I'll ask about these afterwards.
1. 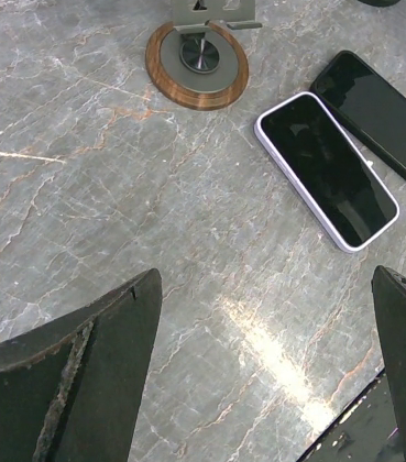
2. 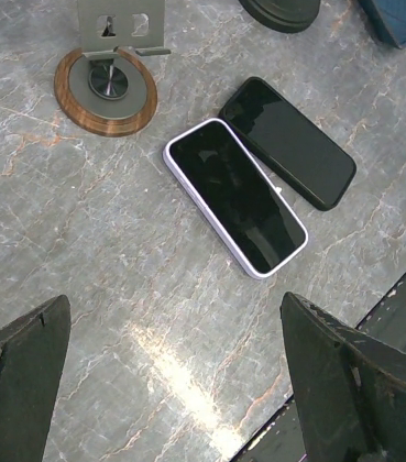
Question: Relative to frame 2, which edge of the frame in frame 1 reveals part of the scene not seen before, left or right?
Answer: left

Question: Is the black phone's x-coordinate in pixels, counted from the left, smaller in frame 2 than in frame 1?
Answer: yes

